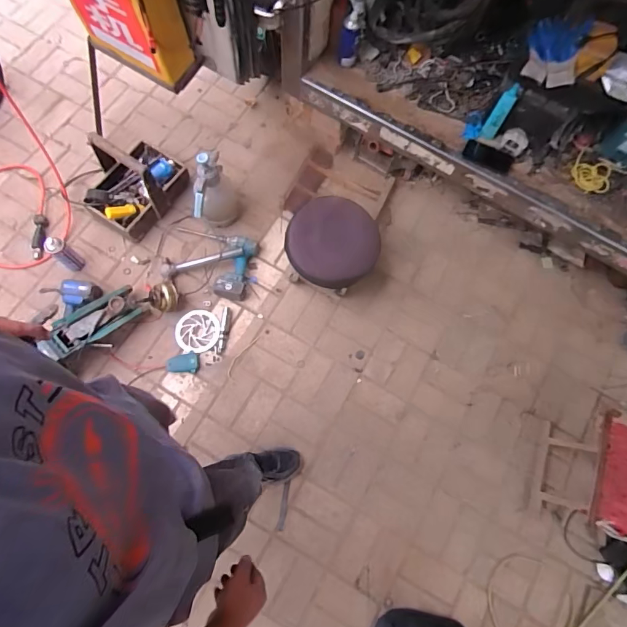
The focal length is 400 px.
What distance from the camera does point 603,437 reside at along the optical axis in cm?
115.4

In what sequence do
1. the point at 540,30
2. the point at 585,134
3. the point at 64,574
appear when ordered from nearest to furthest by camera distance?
the point at 64,574 < the point at 540,30 < the point at 585,134

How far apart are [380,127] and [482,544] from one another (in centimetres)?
142.7

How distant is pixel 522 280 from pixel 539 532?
870 millimetres

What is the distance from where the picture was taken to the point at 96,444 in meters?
0.36

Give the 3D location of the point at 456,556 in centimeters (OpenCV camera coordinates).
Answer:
(45.1, 76.6, 127.2)

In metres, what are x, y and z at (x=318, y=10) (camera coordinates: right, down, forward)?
(0.017, -0.988, 1.312)

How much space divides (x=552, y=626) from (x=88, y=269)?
192.9 cm

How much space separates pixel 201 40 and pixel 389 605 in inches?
71.34

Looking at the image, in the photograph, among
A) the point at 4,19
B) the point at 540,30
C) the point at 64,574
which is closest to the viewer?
the point at 64,574

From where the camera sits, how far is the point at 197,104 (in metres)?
1.73

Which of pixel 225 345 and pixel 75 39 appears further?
pixel 75 39

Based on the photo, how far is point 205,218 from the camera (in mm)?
1561

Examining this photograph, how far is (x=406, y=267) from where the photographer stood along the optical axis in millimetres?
1551

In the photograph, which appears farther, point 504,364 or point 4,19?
point 4,19

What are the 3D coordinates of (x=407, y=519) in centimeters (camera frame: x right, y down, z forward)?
(29.4, 64.7, 126.4)

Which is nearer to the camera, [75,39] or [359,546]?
[359,546]

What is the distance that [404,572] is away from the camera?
4.166ft

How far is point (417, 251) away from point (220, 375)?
88.3 centimetres

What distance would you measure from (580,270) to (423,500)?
1.07 m

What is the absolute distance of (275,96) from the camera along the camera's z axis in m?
1.74

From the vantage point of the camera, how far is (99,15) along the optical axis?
1.21 meters

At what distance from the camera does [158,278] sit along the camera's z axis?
147.2 centimetres
